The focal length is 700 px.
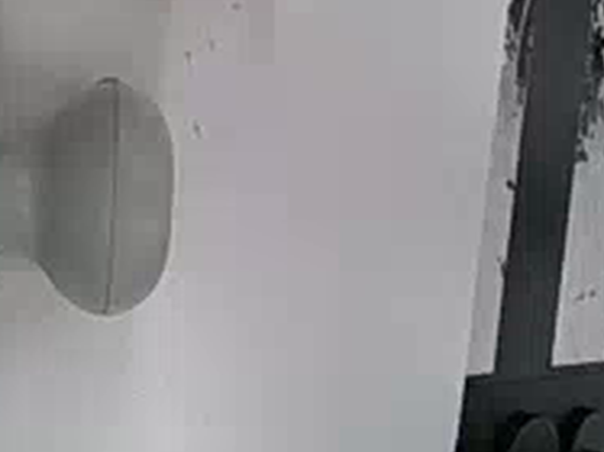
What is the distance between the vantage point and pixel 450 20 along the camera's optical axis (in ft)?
1.278

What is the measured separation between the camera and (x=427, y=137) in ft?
1.264

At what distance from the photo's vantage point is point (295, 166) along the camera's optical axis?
0.317 metres

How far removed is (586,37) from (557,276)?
71.4 cm

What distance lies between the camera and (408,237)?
0.382m

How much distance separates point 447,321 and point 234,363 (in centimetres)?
15.7

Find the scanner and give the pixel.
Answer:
(108, 198)

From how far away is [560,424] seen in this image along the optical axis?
2.297 m

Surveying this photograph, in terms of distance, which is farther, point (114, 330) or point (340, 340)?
point (340, 340)

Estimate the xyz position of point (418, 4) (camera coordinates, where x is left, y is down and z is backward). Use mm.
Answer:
(-59, -115, -369)

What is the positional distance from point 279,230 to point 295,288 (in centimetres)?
3.0

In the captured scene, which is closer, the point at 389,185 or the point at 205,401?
the point at 205,401

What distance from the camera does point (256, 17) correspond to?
29.2 cm

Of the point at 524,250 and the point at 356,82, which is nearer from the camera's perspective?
the point at 356,82

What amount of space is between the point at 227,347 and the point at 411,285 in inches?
4.99

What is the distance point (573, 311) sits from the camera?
7.483 feet

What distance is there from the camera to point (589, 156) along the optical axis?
225.7cm

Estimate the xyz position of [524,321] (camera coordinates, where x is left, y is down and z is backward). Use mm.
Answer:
(-611, 263, -2070)
